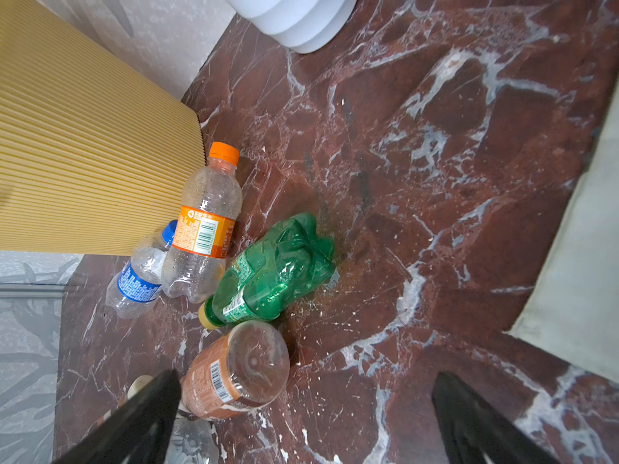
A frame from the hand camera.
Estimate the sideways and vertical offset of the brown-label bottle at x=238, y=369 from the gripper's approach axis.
1.7 in left, then 2.9 in down
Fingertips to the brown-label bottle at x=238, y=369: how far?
4.1 in
